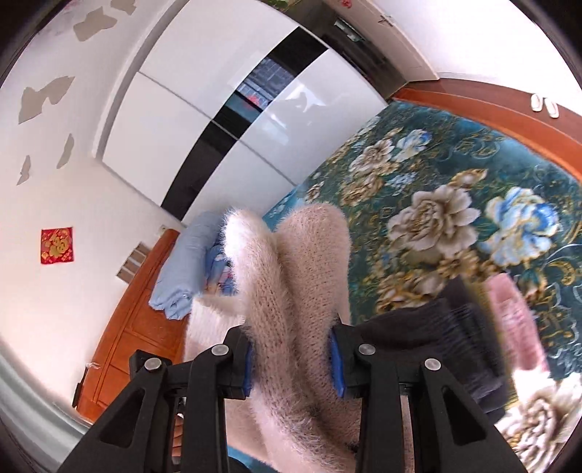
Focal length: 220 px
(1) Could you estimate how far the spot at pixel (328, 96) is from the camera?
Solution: around 1.36 m
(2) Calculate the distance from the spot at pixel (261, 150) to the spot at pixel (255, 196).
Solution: around 0.43 m
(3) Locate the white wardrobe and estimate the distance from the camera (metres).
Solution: (218, 109), 1.44 m
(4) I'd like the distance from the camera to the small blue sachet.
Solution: no small blue sachet visible
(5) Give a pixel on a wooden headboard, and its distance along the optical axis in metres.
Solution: (138, 320), 1.20 m
